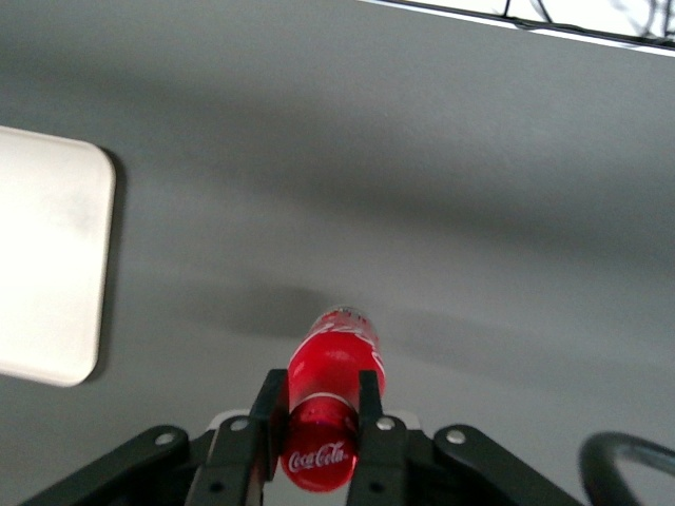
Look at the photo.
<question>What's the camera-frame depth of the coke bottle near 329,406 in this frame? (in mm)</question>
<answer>about 137 mm</answer>
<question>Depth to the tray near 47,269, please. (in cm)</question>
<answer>about 43.6 cm</answer>
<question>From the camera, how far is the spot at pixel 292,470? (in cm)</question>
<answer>about 12.9 cm</answer>
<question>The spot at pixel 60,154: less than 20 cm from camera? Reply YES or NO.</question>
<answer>NO</answer>
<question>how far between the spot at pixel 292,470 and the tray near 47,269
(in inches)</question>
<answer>about 17.1 in</answer>
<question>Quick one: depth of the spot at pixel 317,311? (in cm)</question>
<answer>about 42.2 cm</answer>
